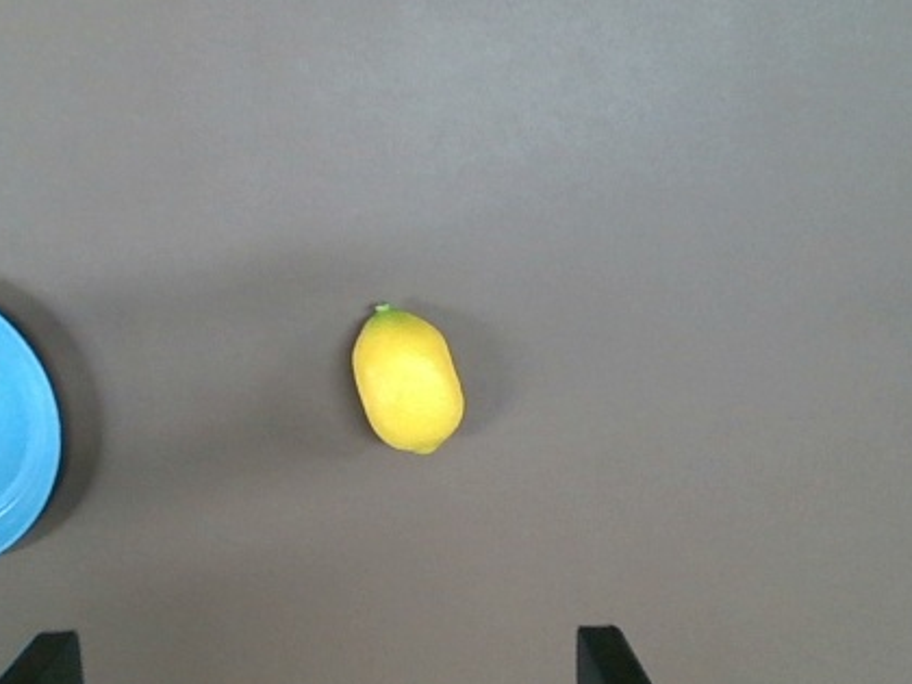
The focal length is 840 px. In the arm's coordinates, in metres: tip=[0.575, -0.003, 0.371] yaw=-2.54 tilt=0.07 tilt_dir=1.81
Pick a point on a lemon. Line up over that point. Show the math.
Lemon: pixel (404, 368)
Where the gripper would land: (377, 333)
Error right in the picture ≈ 0.016 m
Error up in the picture ≈ -0.018 m
Picture right, in the arm's axes = (cos(yaw), sin(yaw)) = (cos(-2.54), sin(-2.54)) = (-0.824, -0.566)
Picture up, in the arm's axes = (-sin(yaw), cos(yaw)) = (0.566, -0.824)
Move = error right * picture right + error up * picture up = 0.016 * (-0.824, -0.566) + (-0.018) * (0.566, -0.824) = (-0.023, 0.006) m
Target = tip + move = (0.575, -0.003) + (-0.023, 0.006) = (0.552, 0.003) m
Length of the move = sqrt((-0.023)^2 + 0.006^2) = 0.024 m
Lined up before moving (within 0.02 m)? 0.024 >= 0.02, so no
